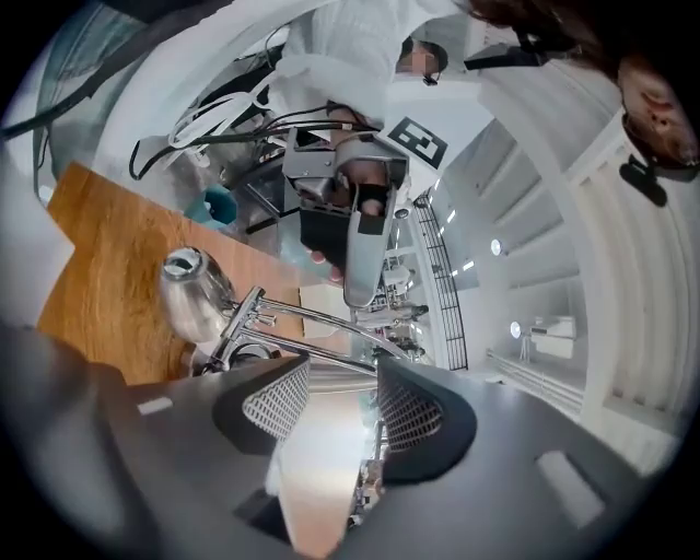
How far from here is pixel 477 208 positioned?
18.968 feet

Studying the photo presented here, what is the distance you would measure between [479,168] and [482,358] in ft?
25.845

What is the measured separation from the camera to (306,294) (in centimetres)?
44.4

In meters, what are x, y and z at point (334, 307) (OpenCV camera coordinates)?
(-0.041, 0.099, 0.527)

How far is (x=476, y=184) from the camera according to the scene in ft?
18.494

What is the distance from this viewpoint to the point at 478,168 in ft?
16.896

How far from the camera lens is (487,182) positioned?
16.370ft

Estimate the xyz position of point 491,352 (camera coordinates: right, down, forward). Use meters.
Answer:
(5.806, 3.031, 5.028)

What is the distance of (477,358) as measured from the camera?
17.371 ft

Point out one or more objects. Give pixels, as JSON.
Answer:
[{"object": "rods", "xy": [328, 316]}]

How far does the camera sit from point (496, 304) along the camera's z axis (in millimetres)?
5229

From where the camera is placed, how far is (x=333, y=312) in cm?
51.8
